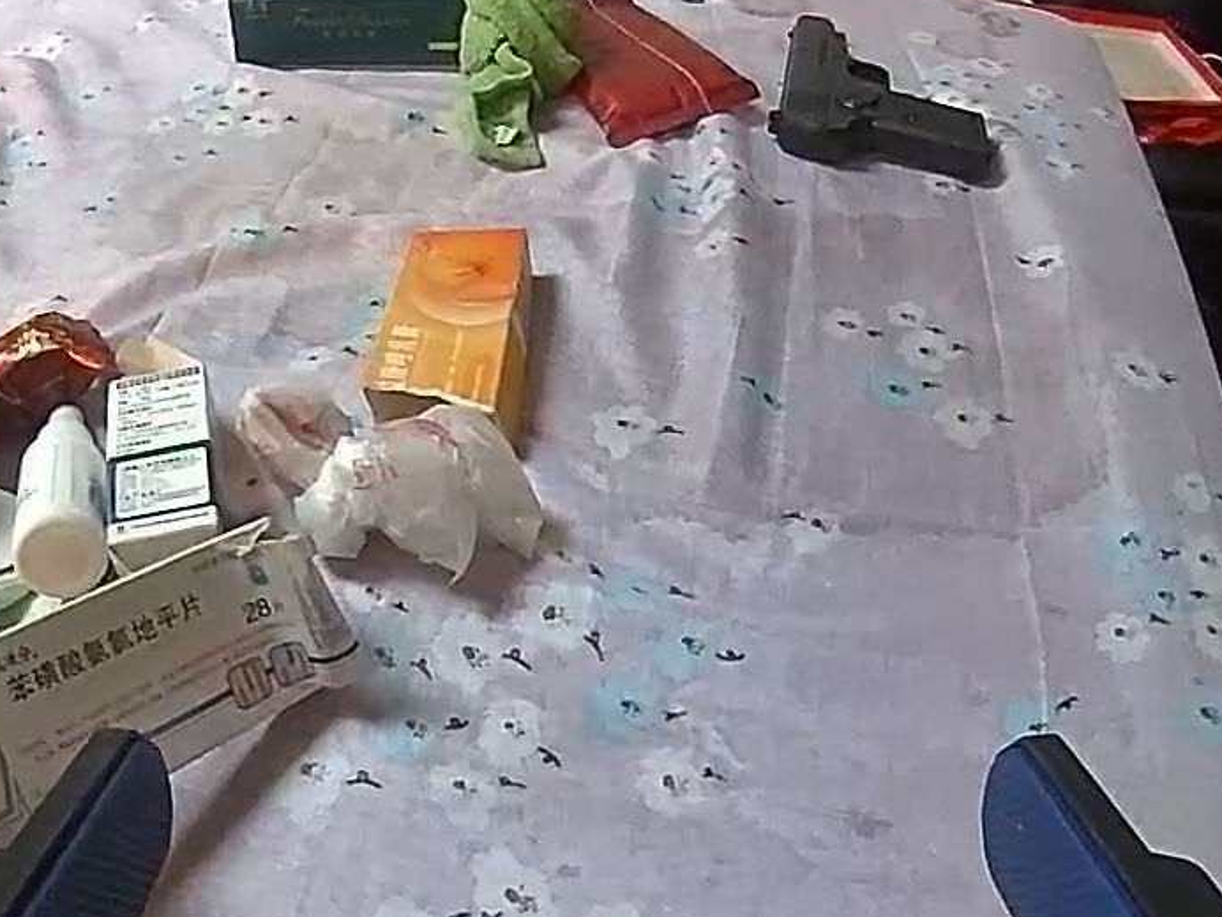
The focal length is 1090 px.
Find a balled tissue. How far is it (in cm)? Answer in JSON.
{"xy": [422, 495], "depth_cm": 30.5}
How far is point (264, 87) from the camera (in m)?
0.56
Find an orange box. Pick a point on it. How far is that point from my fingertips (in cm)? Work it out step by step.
Where the fingertips would meet: at (586, 737), depth: about 12.9 cm
Orange box: at (461, 324), depth: about 38.1 cm
Ahead = object depth - fingertip depth = 38.1 - 12.9 = 25.2 cm
Right of the fingertips: about -4.2 cm
Down from the fingertips: about -7.7 cm
Straight-line distance = sqrt(ahead^2 + right^2 + down^2) = sqrt(25.2^2 + (-4.2)^2 + (-7.7)^2) = 26.7 cm
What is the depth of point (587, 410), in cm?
38.3
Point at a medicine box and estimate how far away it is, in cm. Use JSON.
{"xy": [140, 677], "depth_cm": 24.8}
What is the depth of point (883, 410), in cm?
38.8
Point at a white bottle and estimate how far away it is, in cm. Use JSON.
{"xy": [64, 495], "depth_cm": 29.1}
